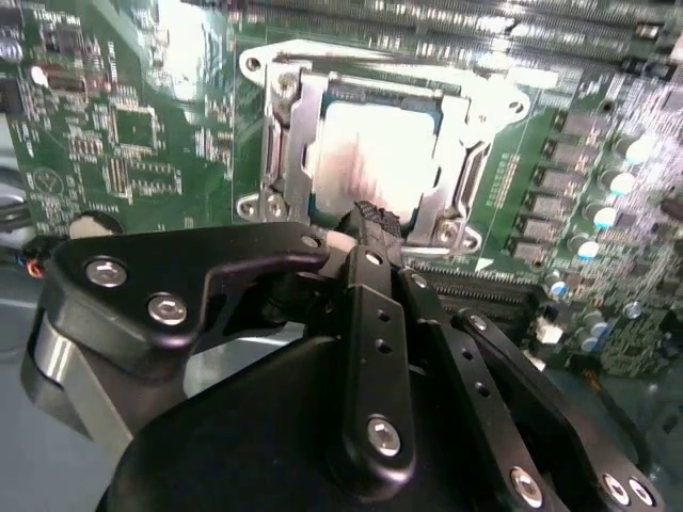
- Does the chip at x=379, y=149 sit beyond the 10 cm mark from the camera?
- yes
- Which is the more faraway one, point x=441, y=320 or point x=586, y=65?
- point x=586, y=65
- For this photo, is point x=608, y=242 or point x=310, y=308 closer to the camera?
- point x=310, y=308
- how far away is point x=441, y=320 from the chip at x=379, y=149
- 7.1 cm
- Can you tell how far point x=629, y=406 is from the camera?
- 19.8 cm
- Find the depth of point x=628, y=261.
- 17.8 cm
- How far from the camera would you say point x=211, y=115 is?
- 15.7 cm
